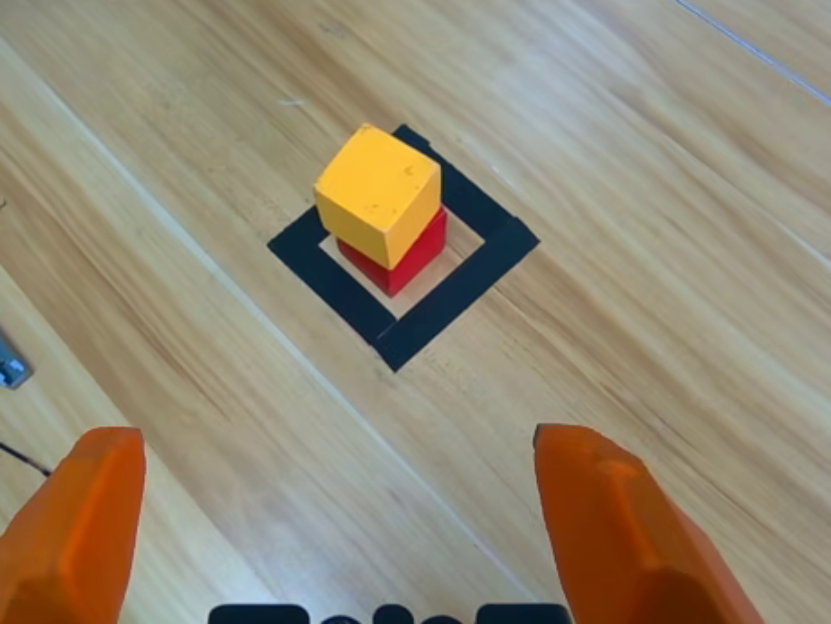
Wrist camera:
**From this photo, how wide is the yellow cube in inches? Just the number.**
2.0

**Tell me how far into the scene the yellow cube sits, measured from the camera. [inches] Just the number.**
11.8

